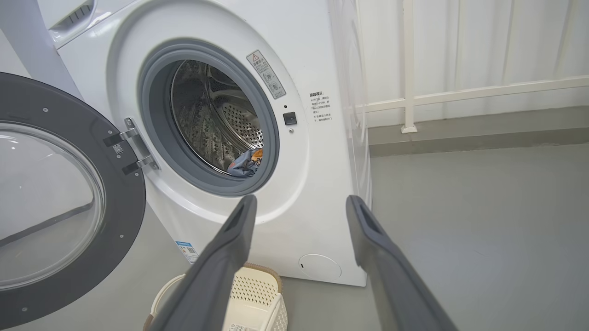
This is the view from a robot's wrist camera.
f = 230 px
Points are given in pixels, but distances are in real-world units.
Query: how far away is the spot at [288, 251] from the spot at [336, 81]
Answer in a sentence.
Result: distance from the spot at [336, 81] to the spot at [288, 251] is roughly 0.393 metres
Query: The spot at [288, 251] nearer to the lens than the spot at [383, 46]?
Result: yep
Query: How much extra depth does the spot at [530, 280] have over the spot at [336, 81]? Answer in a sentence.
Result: Subtracting the depth of the spot at [336, 81] from that of the spot at [530, 280] gives 0.136 metres.
